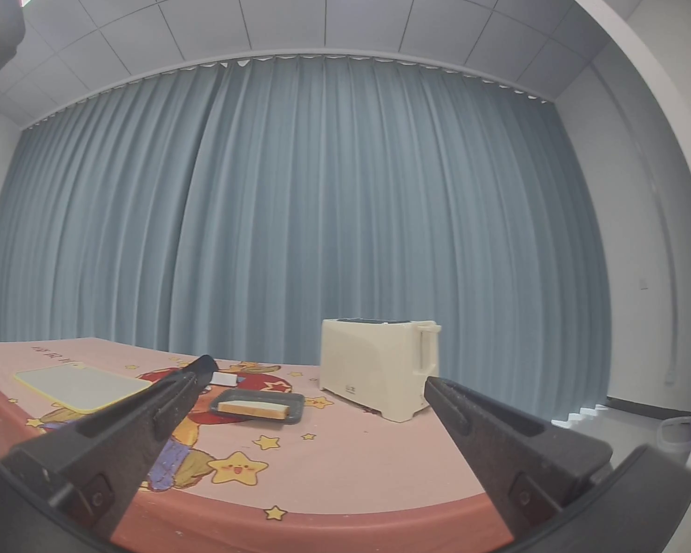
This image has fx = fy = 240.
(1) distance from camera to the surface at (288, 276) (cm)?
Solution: Roughly 123.6 cm from the viewpoint.
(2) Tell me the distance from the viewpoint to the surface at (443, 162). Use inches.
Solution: Maybe 55.2 in.
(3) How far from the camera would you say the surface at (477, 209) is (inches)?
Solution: About 55.0 in.
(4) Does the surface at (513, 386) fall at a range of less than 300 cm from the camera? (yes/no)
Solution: yes
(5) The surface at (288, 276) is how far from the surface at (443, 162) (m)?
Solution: I get 1.182 m.
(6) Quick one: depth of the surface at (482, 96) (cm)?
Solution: It's 154.8 cm away.
